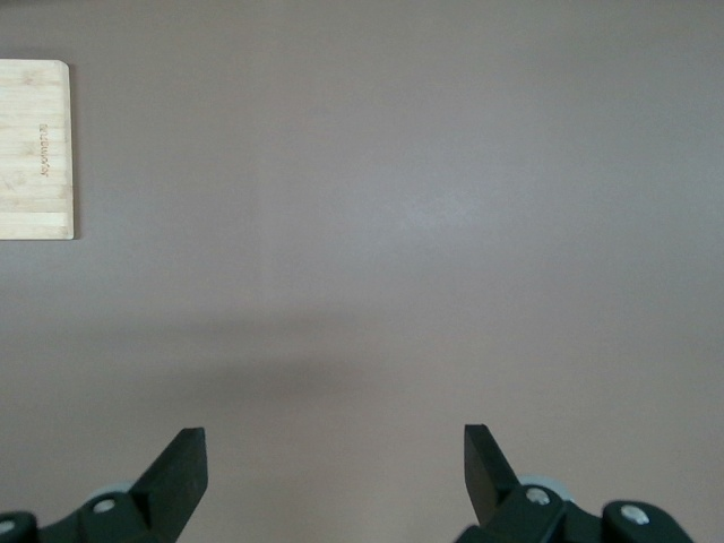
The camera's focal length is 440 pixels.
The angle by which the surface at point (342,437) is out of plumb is 90°.
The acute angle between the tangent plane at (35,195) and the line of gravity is 89°.
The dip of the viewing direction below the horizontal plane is 87°.
